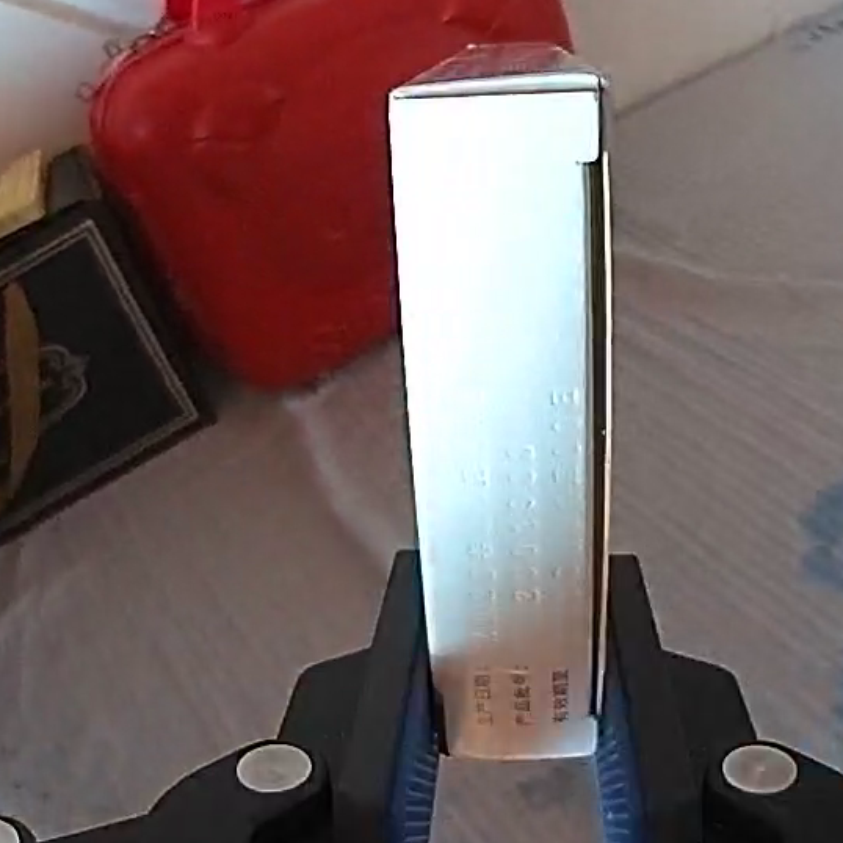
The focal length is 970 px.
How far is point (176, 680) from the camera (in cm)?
46.2
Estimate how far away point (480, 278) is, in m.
0.081
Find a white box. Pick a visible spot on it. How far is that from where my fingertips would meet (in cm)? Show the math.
Where the fingertips would meet: at (517, 581), depth ≈ 13.1 cm
White box: at (499, 148), depth ≈ 7.8 cm
Forward = object depth - fingertip depth = 7.8 - 13.1 = -5.3 cm
Right of the fingertips ≈ -0.1 cm
Down from the fingertips ≈ -5.0 cm
Straight-line distance = √(forward² + right² + down²) = √((-5.3)² + (-0.1)² + (-5.0)²) = 7.3 cm
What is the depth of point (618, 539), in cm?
48.0
